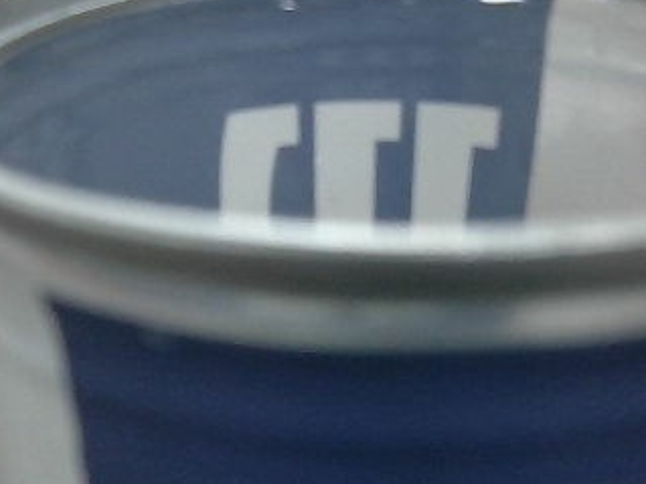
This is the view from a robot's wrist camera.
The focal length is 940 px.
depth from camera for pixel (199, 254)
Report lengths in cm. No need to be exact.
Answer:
Approx. 11 cm.
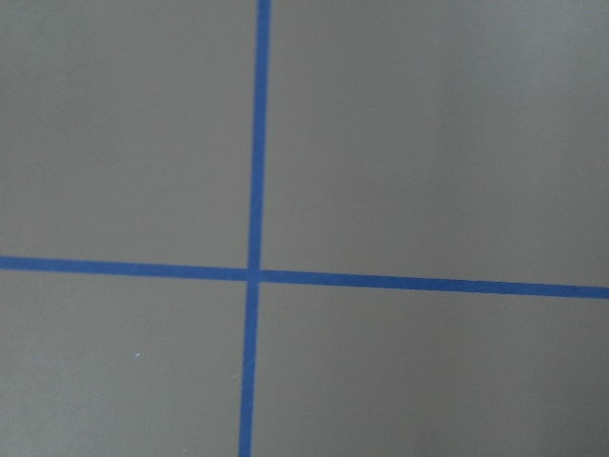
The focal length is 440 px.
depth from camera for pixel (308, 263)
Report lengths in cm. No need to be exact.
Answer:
Approx. 35 cm.
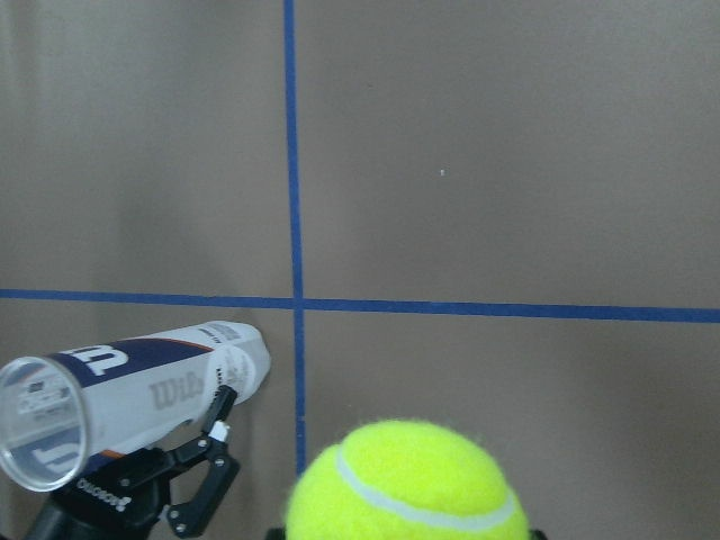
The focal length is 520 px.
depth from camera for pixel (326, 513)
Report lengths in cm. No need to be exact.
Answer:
Approx. 14 cm.
